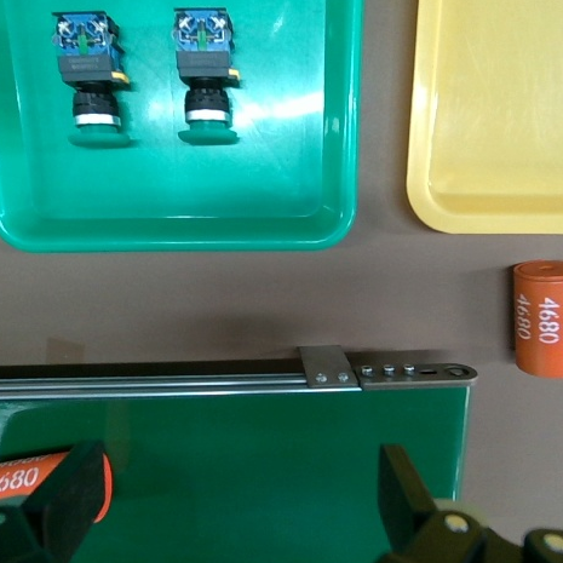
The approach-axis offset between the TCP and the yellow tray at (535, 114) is 184 millimeters.
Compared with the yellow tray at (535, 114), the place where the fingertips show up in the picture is lower.
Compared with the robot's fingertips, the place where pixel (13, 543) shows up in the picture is lower.
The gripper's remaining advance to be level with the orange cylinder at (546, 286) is 170 millimeters.
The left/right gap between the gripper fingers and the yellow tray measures 197 millimeters to the right.
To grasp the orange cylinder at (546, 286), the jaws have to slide right.
